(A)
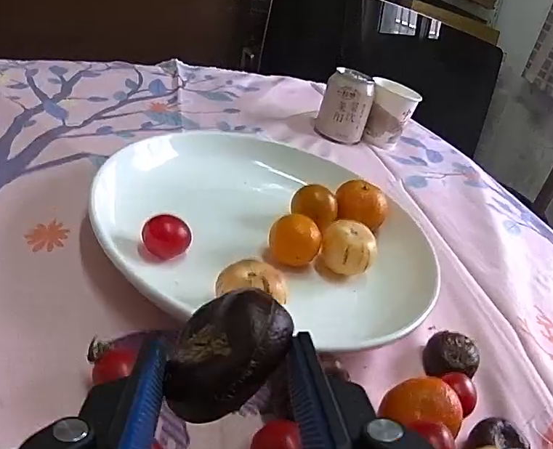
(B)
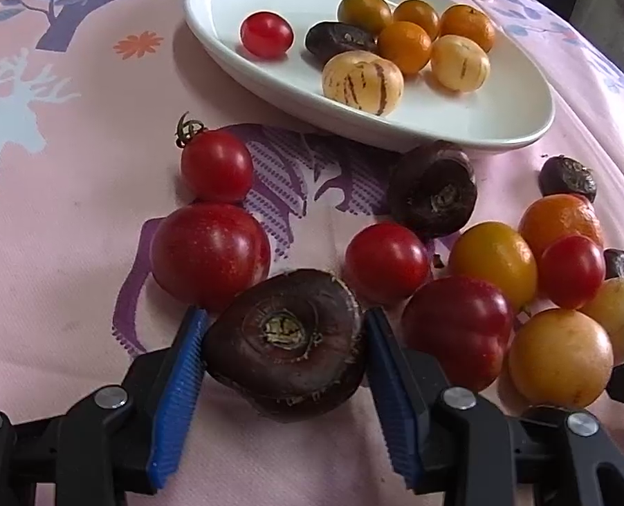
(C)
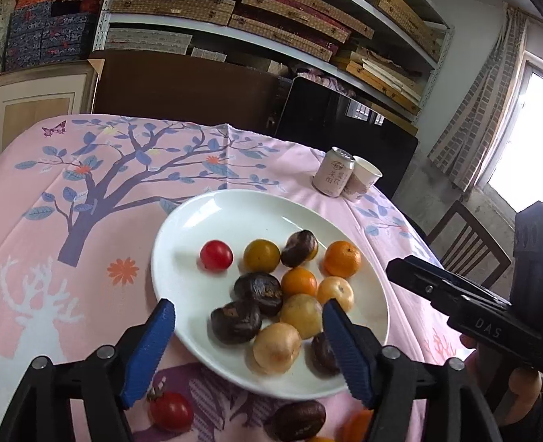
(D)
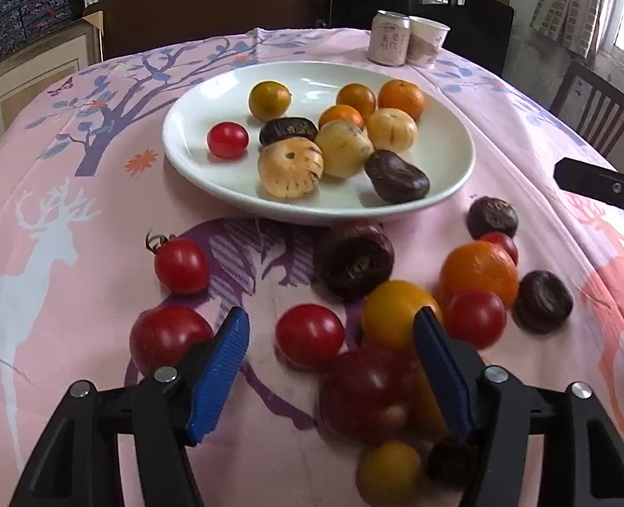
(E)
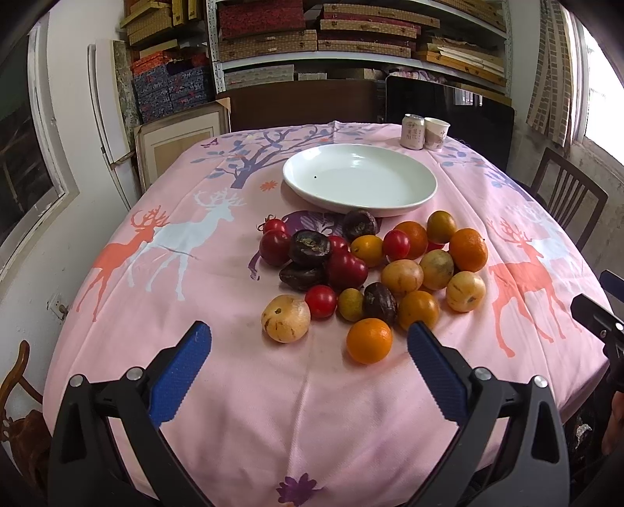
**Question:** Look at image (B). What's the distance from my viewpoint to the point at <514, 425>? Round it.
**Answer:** ~8cm

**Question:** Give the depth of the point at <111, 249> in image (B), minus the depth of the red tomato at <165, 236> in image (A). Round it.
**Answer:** -12cm

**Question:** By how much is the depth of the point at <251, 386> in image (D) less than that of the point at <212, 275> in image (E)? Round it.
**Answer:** 12cm

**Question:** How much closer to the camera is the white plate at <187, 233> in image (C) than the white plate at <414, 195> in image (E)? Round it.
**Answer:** 11cm

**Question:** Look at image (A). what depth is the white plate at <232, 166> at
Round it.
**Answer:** ~40cm

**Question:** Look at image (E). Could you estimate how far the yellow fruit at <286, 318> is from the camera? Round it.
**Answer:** ~19cm

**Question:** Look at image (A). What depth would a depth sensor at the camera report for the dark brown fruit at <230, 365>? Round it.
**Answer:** ~11cm

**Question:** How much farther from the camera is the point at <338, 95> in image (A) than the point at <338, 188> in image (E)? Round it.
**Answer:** 18cm

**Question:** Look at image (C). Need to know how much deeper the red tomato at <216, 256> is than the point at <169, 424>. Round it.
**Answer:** ~12cm

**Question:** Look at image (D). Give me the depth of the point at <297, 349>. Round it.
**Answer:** ~13cm

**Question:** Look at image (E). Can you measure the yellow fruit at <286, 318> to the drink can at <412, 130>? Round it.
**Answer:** ~58cm

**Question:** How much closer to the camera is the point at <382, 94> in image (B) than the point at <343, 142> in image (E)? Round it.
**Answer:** 39cm

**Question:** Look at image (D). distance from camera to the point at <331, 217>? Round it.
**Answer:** ~16cm

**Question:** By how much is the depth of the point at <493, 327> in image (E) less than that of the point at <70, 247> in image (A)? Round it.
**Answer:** 10cm

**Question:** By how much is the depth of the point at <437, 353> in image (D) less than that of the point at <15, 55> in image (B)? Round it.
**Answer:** 11cm

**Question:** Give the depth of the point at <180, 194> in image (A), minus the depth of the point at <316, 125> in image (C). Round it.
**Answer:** -81cm

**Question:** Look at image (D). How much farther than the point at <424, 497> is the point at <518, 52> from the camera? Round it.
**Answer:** ~102cm

